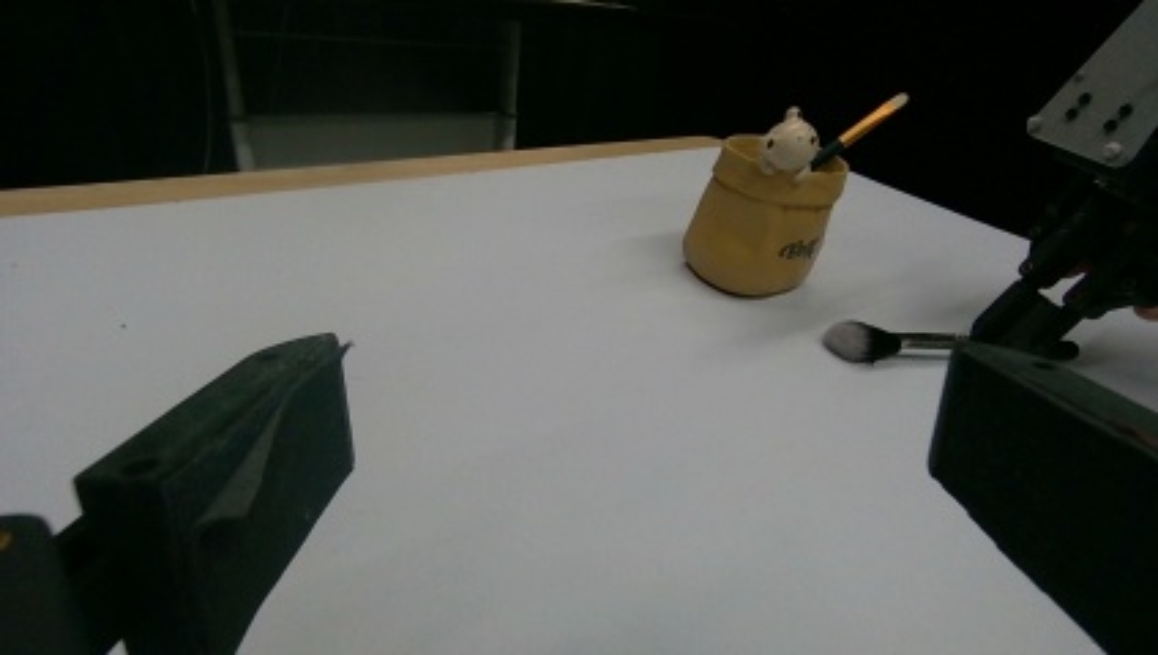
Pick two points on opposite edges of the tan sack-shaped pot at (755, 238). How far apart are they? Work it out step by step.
True size ≈ 7.5 cm
Edge pixels: (702, 195), (823, 240)
Apparent size = √((823 − 702)² + (240 − 195)²) = 129 px
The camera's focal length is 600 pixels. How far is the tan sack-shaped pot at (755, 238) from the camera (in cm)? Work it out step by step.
Distance from the camera = focal length × true size / apparent size = 600 × 7.5 / 129 = 34.9 cm
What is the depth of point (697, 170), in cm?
57.6
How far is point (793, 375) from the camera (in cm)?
29.6
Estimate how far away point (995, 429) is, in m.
0.078
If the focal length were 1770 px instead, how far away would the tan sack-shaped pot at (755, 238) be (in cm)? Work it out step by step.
Distance from the camera = focal length × true size / apparent size = 1770 × 7.5 / 129 = 102.9 cm
